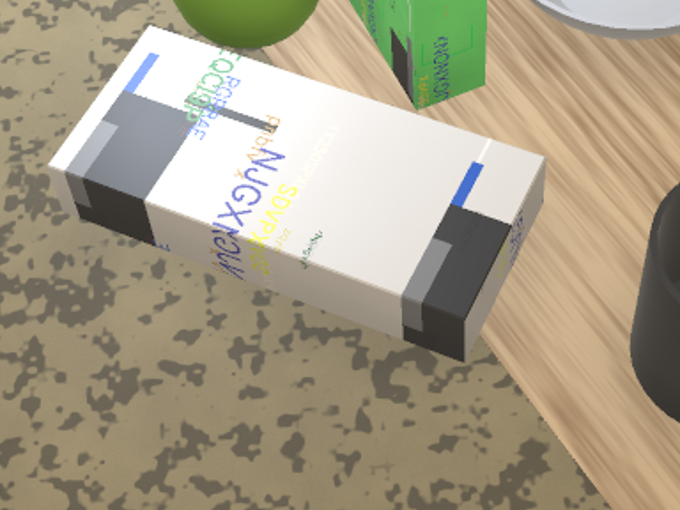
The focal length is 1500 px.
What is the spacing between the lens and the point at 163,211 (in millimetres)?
653

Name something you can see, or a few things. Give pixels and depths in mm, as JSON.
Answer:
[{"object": "box", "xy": [303, 190], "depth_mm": 652}]

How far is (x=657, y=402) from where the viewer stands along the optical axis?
24.44 inches

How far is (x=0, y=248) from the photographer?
690 millimetres

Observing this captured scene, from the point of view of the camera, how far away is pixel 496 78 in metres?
0.73

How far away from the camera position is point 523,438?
24.40 inches

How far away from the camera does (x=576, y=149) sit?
70.1 cm

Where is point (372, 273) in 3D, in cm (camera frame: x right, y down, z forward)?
(1.4, 0.8, 62.6)

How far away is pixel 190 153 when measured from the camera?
66.8 centimetres

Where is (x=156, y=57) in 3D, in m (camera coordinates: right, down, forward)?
(-0.085, -0.092, 0.701)

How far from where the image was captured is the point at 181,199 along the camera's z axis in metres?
0.65
